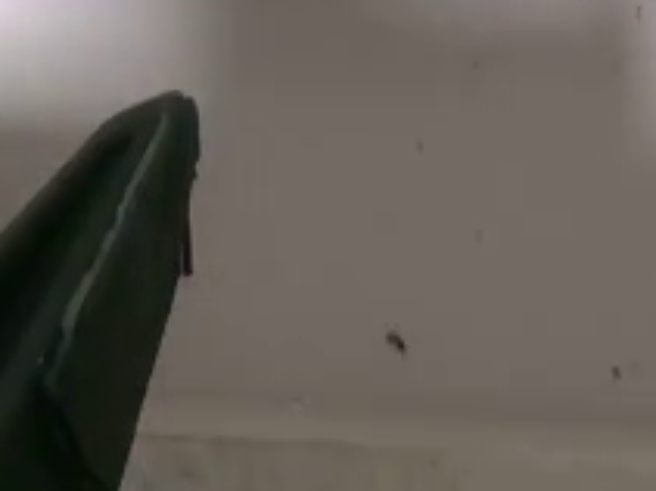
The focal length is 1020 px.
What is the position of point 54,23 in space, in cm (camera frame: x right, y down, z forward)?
(-7.0, -5.9, 28.1)

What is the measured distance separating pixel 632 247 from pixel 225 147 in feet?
0.357

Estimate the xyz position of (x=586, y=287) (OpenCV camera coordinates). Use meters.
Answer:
(0.067, 0.011, 0.256)

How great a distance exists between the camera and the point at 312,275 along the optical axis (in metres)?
0.267

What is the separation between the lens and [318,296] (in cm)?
26.6

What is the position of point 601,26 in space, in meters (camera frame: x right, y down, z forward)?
(0.074, -0.059, 0.264)

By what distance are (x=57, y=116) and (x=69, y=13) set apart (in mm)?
28

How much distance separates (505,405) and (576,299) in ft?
0.106

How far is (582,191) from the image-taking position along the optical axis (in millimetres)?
260

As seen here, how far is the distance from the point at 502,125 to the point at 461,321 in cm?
5.2

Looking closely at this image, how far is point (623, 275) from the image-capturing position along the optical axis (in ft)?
0.838

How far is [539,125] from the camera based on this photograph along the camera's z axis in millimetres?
263

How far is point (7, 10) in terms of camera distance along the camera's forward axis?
282 millimetres

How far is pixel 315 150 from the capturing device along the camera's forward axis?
270 millimetres

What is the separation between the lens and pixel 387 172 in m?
0.267

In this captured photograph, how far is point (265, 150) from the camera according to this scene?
0.891ft

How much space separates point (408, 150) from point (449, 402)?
66mm
